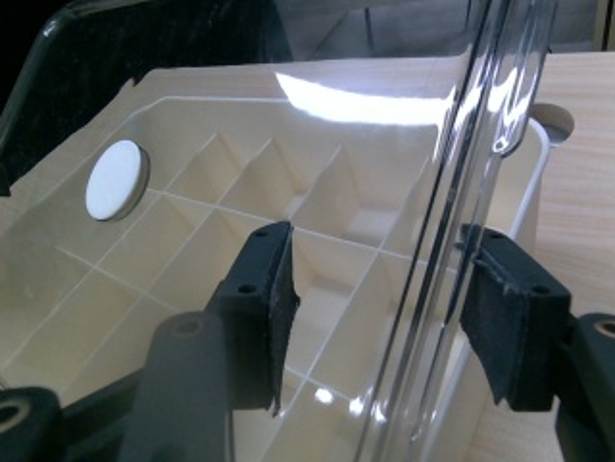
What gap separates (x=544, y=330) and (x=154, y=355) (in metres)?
0.06

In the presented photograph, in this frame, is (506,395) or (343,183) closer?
(506,395)

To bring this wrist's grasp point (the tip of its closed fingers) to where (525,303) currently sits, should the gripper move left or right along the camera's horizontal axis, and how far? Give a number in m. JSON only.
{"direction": "right", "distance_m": 0.019}

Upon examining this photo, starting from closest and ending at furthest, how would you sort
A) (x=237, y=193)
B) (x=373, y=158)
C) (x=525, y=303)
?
(x=525, y=303)
(x=373, y=158)
(x=237, y=193)

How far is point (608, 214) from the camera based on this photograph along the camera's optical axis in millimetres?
207

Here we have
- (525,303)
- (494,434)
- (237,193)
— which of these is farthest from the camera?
(237,193)

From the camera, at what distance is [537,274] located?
0.239 feet

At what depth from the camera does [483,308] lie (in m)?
0.08

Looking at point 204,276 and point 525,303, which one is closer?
point 525,303

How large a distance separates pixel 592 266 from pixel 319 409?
0.15m

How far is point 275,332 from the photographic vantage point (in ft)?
0.26

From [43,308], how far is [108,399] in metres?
0.26

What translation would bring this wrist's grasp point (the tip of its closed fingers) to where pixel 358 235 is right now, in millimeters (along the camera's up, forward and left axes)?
(3, 143, -14)

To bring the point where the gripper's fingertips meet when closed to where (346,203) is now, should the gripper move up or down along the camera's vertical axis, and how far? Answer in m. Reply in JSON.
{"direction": "up", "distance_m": 0.024}

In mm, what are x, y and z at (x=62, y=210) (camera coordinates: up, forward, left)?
(14, 292, 164)

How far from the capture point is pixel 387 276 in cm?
19.7

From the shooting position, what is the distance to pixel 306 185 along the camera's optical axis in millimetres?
289

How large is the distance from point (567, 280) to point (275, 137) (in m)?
0.19

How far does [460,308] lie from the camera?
9.0 cm

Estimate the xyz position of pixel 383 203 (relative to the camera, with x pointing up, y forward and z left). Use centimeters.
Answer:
(1.7, 25.7, -4.7)

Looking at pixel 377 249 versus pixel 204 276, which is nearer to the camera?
pixel 377 249

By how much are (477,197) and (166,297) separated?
19.5cm

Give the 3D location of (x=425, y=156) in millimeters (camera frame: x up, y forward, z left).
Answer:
(39, 218, -63)

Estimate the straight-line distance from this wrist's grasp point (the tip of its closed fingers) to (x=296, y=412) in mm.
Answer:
83

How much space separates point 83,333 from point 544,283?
0.879 ft

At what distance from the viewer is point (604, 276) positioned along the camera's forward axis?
0.19 m

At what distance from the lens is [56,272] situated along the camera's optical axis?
289 millimetres
